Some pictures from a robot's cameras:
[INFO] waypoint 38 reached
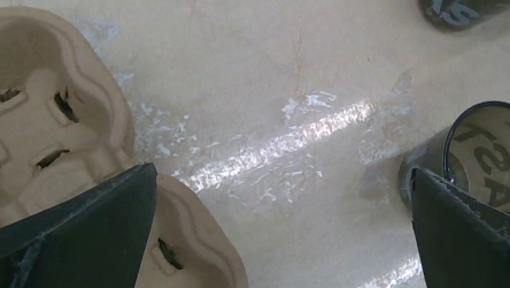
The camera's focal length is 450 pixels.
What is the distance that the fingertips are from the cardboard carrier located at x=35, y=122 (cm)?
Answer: Approx. 19 cm.
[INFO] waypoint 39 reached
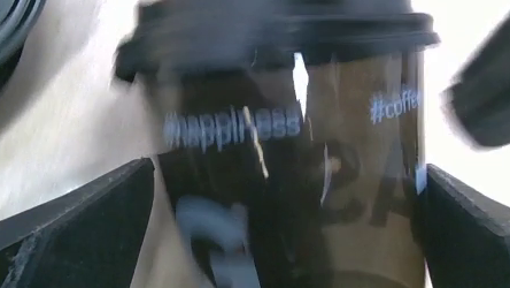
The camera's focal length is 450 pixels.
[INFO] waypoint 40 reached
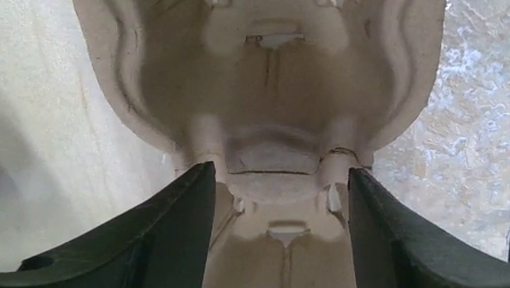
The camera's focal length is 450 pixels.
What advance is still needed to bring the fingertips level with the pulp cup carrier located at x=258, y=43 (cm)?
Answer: Approx. 5 cm.
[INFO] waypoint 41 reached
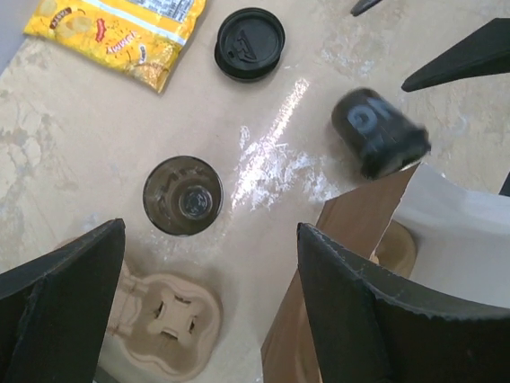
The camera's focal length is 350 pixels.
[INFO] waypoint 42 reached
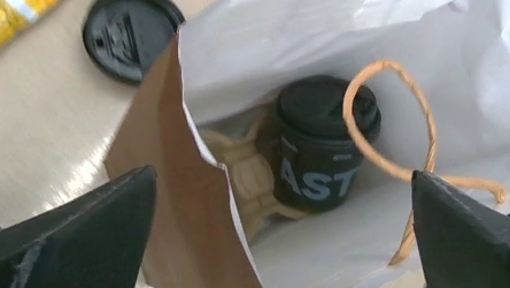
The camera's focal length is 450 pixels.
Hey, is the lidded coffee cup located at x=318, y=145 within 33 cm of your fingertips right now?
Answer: Yes.
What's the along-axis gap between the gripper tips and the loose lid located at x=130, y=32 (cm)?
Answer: Approx. 24 cm.
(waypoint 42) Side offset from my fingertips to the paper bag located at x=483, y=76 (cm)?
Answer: 12 cm to the right.
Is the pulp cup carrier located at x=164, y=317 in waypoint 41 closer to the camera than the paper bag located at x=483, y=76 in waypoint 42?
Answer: No.
